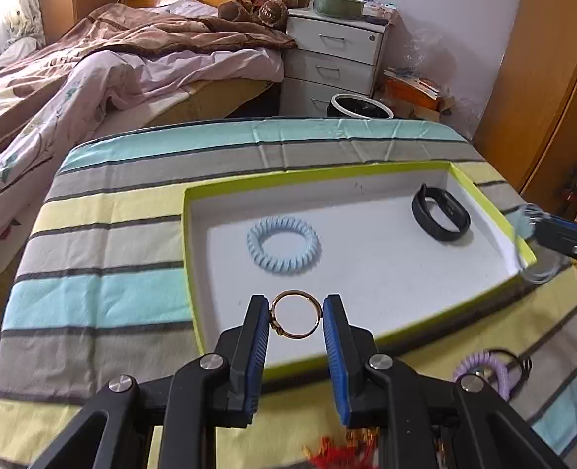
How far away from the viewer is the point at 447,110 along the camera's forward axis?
54.43 inches

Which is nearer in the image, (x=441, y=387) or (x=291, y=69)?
(x=441, y=387)

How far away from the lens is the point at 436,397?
64 millimetres

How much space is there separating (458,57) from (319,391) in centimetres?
166.3

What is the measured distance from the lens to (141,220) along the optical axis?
24.4 centimetres

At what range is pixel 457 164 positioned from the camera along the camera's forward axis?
36.0 centimetres

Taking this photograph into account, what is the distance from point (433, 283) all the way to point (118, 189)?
0.304 meters

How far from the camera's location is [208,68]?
785 millimetres

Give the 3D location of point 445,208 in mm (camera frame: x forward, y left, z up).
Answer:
(280, -160, 26)

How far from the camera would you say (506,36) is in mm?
985

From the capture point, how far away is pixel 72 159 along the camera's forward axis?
299mm

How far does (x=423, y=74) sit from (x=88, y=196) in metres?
1.614

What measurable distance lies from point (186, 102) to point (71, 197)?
1.974 feet

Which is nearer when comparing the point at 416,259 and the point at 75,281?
the point at 75,281

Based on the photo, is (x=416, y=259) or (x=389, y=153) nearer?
(x=416, y=259)

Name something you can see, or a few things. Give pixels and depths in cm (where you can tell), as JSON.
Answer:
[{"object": "black wristband", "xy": [440, 212], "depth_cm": 28.4}, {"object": "lime-edged tray", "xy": [424, 327]}, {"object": "purple coil tie", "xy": [481, 369]}, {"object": "pale blue coil hair tie", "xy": [284, 244]}, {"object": "striped tabletop", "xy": [104, 290], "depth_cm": 19.1}, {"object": "gold ring", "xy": [295, 322]}]

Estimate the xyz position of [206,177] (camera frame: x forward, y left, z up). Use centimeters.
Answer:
(29.2, 8.3, 5.7)

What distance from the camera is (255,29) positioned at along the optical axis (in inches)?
40.32
